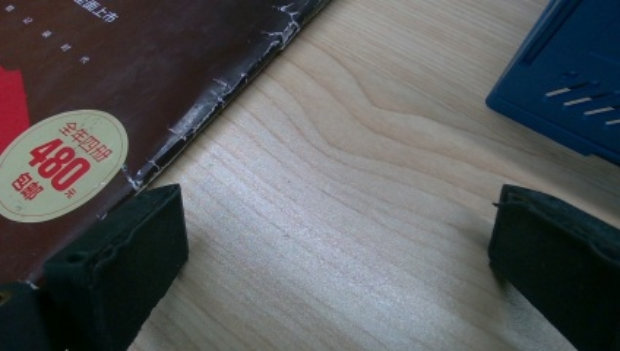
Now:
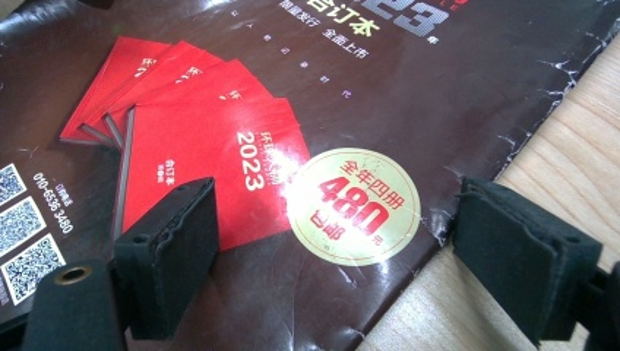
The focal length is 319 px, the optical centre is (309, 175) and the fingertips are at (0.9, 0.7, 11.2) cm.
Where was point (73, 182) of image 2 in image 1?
out of view
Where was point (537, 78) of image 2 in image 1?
[263, 22]
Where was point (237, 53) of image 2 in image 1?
out of view
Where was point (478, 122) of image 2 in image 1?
[203, 69]
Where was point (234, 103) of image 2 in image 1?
out of view
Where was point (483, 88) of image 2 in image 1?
[216, 37]
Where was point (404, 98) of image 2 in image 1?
[140, 56]
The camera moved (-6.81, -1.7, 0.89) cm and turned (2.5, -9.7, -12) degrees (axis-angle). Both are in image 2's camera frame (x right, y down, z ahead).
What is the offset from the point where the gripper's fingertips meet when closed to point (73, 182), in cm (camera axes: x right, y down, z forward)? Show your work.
Match in image 1: out of view, so can't triangulate
Depth ≈ 9.9 cm
Right of the camera = (x - centre x) * depth / focal length = (73 - 309) * 9.9 / 319 = -7.3 cm
Down from the camera = (y - centre y) * depth / focal length = (182 - 175) * 9.9 / 319 = 0.2 cm
Offset = (right, down, depth) - fingertips = (-7.3, 0.2, 9.9) - (0.9, 0.7, 11.2) = (-8.2, -0.5, -1.3) cm
Between the fingers? no
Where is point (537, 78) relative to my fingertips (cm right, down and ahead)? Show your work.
Match in image 1: (263, 22)
Lens distortion: small
With the camera's turn undone = (263, 22) rotated by (-2.5, 9.7, 12) degrees = (348, 38)
Parallax in x = 348 - 537 = -189 px
Pixels from centre = 348 - 309 = 39 px
Depth = (focal length * move right - pixels from centre * move ahead) / parallax = (319 * (-6.81) - 39 * 0.89) / (-189) = (-2172.39 - 34.71) / (-189) = -2207.1 / (-189) = 11.7 cm
Right of the camera = (x - centre x) * depth / focal length = (537 - 309) * 11.7 / 319 = 8.4 cm
Down from the camera = (y - centre y) * depth / focal length = (78 - 175) * 11.7 / 319 = -3.6 cm
Offset = (right, down, depth) - fingertips = (8.4, -3.6, 11.7) - (0.9, 0.7, 11.2) = (7.5, -4.3, 0.5) cm
Between the fingers? no
